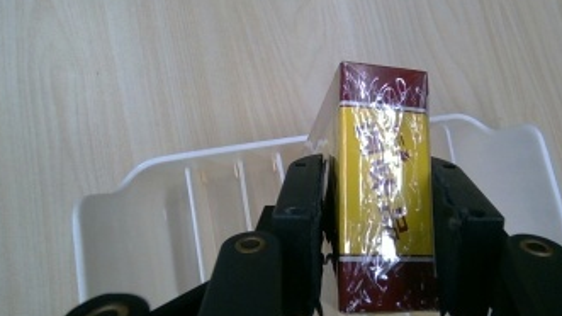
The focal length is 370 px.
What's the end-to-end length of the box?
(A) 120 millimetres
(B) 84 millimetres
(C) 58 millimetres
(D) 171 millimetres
C
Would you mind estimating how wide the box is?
23 millimetres
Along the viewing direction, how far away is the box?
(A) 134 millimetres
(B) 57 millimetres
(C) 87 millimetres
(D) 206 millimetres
C
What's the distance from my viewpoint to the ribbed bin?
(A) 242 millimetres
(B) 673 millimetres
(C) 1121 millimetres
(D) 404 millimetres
A
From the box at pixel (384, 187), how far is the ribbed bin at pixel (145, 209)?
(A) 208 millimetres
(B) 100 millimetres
A
